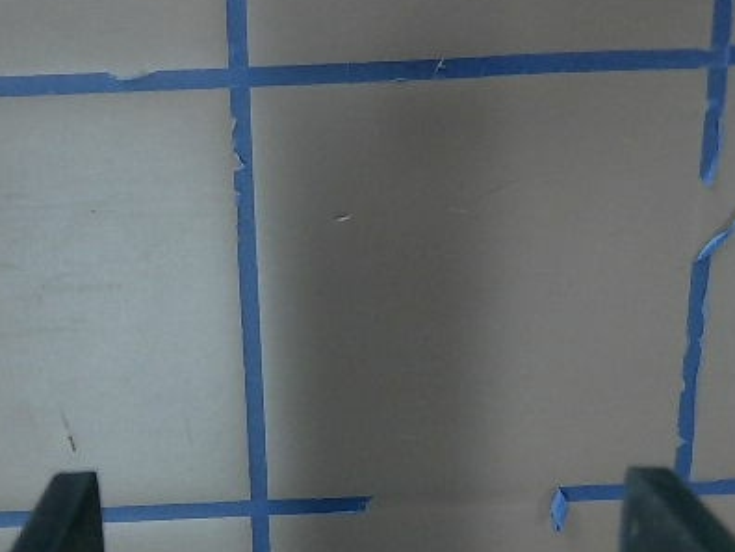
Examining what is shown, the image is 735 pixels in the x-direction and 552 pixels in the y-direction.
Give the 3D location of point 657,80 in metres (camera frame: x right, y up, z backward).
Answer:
(0.144, 0.097, -0.446)

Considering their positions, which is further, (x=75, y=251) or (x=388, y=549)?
(x=388, y=549)

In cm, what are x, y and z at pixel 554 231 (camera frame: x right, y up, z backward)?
(9.6, 2.3, -46.1)

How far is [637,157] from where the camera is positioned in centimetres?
45.5

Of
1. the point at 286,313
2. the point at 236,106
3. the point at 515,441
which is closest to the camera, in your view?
the point at 236,106

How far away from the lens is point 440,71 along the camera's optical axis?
434mm

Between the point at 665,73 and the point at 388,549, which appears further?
the point at 388,549

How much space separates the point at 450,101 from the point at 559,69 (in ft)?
0.184

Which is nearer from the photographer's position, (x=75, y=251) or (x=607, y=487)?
(x=75, y=251)

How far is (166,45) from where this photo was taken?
1.372ft

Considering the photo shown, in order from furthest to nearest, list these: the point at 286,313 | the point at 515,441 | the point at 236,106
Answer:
the point at 515,441, the point at 286,313, the point at 236,106

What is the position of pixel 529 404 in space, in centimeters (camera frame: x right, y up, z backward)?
(8.9, -7.0, -48.5)

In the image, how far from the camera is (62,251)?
1.433 ft

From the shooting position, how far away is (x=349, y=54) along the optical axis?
0.428m

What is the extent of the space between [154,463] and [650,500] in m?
0.379

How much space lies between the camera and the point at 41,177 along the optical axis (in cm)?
42.7

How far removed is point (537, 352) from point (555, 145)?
0.110 metres

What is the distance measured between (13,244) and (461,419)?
0.256 metres

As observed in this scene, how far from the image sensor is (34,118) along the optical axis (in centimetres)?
42.0

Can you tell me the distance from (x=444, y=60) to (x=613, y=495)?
0.261 meters

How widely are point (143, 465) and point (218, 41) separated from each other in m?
0.231

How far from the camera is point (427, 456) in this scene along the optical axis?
48.7 centimetres

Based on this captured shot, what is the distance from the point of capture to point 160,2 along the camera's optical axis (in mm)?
413
